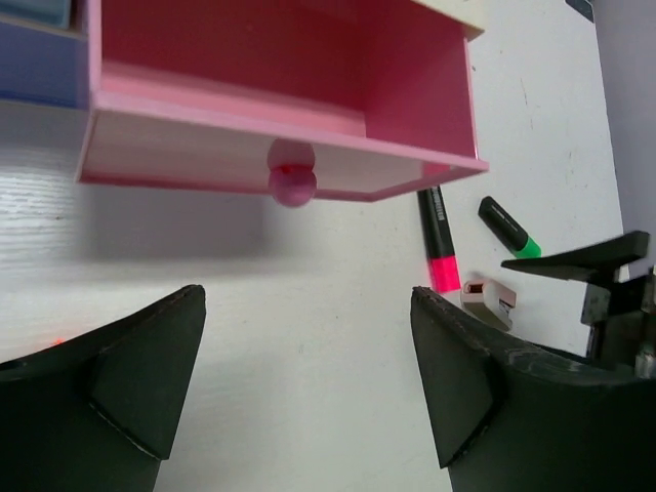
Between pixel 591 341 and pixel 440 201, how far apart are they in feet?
0.582

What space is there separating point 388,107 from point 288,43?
6.2 cm

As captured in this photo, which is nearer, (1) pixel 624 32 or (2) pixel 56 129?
(2) pixel 56 129

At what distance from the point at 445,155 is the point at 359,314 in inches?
7.46

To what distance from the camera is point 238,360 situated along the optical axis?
0.265 meters

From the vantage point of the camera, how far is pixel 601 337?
32.7 centimetres

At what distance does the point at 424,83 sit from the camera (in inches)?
7.77

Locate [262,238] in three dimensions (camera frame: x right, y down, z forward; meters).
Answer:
(-0.040, -0.008, 0.284)

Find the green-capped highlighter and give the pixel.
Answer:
(510, 229)

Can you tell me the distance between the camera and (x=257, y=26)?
7.74 inches

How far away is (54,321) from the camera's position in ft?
0.688

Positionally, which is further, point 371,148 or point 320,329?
point 320,329

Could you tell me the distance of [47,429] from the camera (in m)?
0.066

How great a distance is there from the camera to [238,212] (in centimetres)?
27.6

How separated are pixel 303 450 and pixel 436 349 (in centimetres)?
20.8

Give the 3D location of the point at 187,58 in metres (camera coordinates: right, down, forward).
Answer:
(-0.059, -0.085, 0.178)

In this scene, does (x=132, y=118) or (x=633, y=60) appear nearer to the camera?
(x=132, y=118)

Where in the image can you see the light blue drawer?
(36, 11)

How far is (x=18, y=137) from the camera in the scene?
209 millimetres
